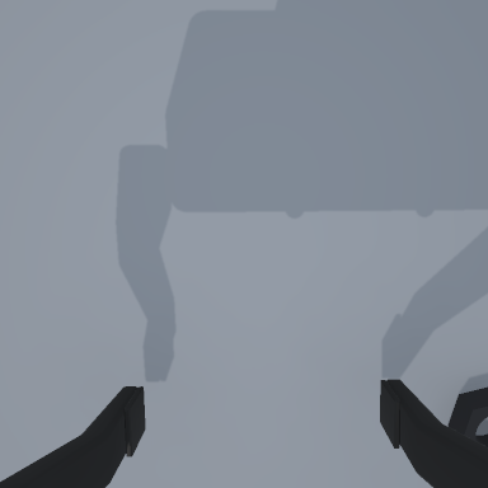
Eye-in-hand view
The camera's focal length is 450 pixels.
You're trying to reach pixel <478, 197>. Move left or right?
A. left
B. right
B. right
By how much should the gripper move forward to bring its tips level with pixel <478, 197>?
1.0 centimeters
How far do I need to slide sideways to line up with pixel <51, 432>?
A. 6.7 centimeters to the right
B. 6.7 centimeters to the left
B. 6.7 centimeters to the left
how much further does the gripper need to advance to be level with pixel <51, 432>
1.5 centimeters
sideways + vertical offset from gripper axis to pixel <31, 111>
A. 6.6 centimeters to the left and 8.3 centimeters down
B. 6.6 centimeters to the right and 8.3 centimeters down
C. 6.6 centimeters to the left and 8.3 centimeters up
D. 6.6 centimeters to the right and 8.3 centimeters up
C. 6.6 centimeters to the left and 8.3 centimeters up
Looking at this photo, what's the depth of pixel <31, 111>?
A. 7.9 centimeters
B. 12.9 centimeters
B. 12.9 centimeters
